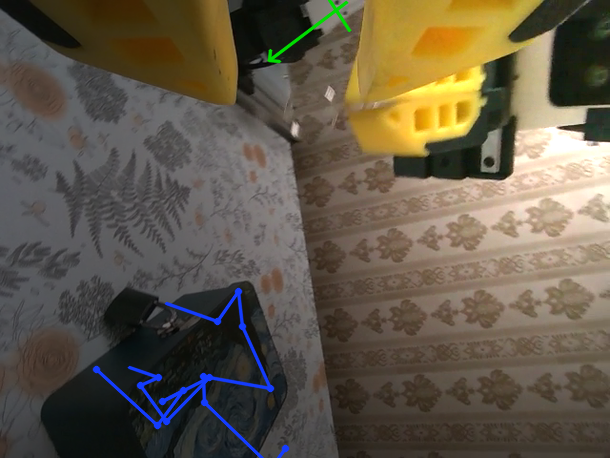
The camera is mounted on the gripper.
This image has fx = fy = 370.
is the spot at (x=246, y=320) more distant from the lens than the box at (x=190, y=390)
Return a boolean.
true
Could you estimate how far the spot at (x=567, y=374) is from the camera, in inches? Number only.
24.3
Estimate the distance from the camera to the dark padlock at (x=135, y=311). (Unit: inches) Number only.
11.2
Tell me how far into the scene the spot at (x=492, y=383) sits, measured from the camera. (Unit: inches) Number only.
25.8
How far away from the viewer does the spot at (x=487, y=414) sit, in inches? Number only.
25.8
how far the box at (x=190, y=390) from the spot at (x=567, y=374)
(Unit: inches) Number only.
25.6
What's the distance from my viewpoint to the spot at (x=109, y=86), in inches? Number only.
13.3
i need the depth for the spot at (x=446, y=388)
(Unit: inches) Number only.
26.9
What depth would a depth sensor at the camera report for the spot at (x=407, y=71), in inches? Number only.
2.9
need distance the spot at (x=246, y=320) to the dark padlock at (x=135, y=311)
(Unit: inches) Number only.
3.7
